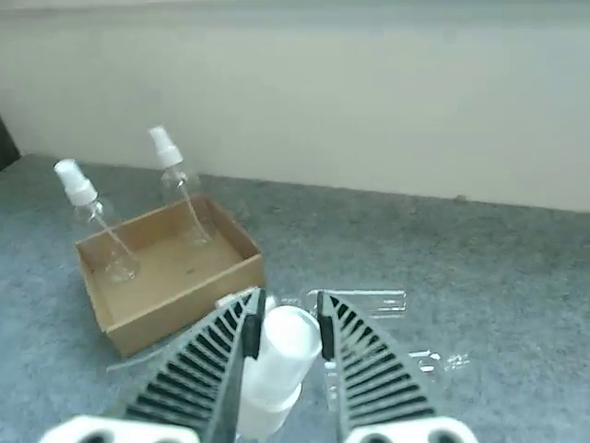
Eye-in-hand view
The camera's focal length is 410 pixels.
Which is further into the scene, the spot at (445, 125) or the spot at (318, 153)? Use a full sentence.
Between the spot at (445, 125) and the spot at (318, 153), the greater distance from the camera belongs to the spot at (318, 153).
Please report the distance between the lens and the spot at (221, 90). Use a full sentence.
The spot at (221, 90) sits 52.0cm from the camera.
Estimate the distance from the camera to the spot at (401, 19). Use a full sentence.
The spot at (401, 19) has a depth from the camera of 40.7cm.
